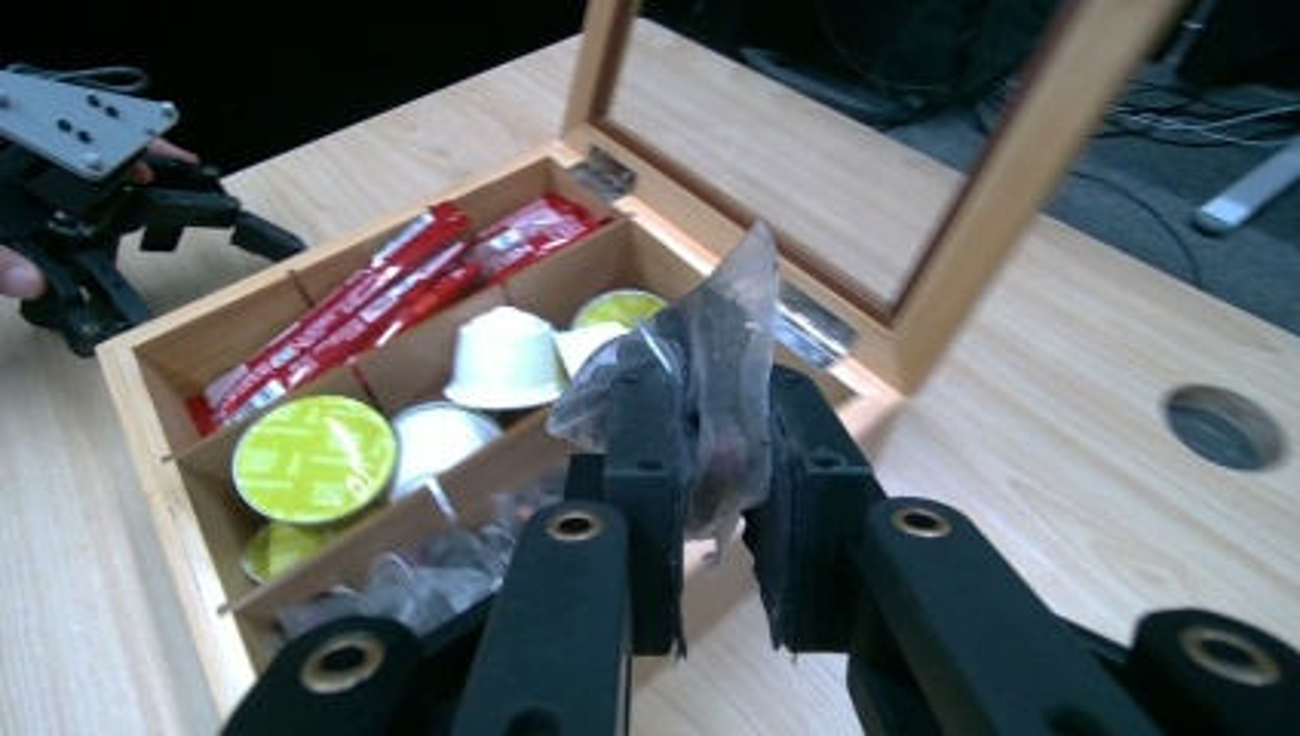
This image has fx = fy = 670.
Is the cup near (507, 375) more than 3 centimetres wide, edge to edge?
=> Yes
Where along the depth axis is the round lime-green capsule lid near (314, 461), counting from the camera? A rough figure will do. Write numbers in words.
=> Twenty-four centimetres
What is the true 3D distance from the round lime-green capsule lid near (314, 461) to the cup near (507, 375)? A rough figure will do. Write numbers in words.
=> Seven centimetres
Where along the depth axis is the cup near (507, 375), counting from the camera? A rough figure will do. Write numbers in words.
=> Twenty-six centimetres
